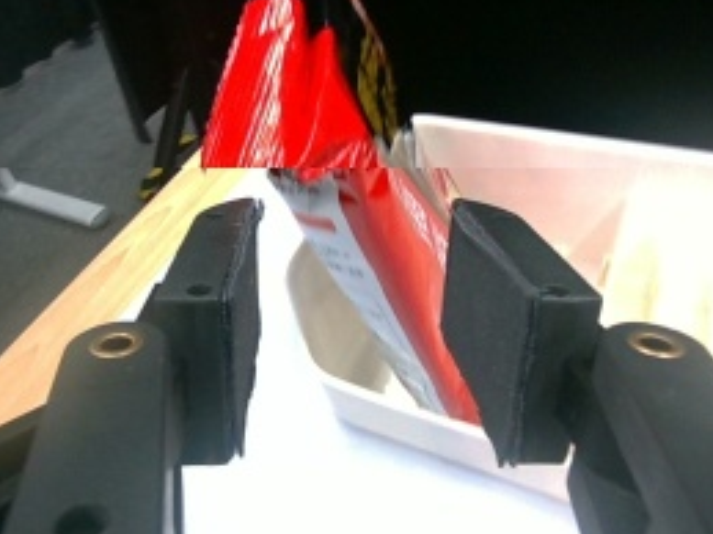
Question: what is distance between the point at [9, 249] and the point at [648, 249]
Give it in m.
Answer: The distance is about 1.589 m.

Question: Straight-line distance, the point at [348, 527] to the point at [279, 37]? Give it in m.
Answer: Best guess: 0.210 m.

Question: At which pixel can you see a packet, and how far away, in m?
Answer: [381, 265], 0.168 m

